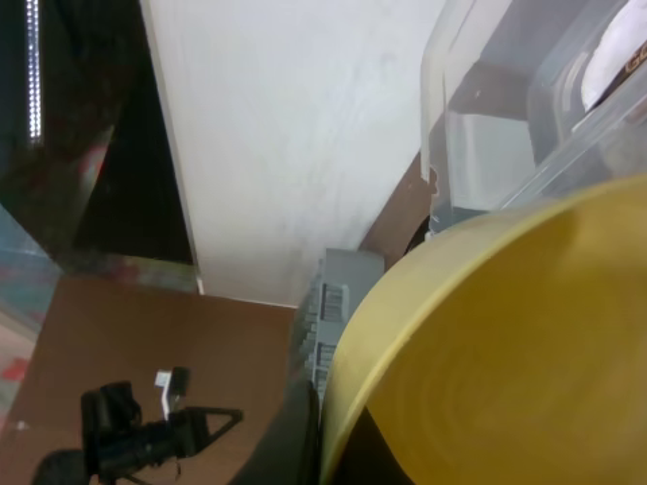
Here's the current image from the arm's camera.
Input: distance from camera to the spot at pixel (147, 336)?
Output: 1.24 meters
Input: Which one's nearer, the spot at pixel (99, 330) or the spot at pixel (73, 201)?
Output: the spot at pixel (73, 201)
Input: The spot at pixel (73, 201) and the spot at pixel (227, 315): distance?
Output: 0.53 meters
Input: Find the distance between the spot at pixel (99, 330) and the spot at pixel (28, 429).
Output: 0.28 meters
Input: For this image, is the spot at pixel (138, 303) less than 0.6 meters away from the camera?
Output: nope
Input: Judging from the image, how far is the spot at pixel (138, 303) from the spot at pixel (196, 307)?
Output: 0.17 meters
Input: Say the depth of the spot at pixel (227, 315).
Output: 1.30 meters
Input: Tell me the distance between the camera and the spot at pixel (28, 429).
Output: 1.10 meters
